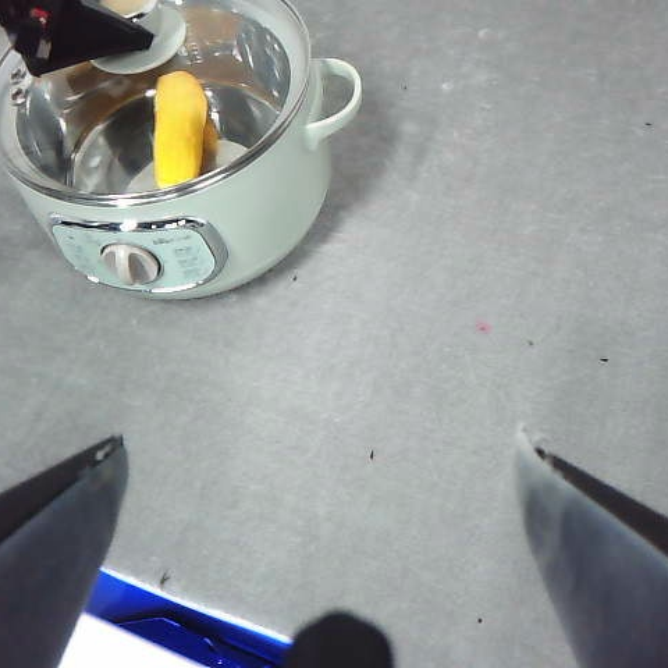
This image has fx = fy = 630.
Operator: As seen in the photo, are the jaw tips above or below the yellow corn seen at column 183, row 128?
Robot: The jaw tips appear below the yellow corn seen at column 183, row 128 in the photo.
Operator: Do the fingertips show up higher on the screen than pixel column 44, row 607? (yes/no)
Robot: Yes.
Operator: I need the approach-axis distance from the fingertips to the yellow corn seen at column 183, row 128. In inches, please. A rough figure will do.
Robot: 16 in.
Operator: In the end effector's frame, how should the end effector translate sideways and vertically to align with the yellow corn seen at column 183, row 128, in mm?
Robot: Shift 116 mm to the left and 42 mm up.
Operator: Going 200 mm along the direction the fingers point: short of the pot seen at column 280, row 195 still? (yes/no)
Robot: yes
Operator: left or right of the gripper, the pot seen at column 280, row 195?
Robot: Left, judging by the image.
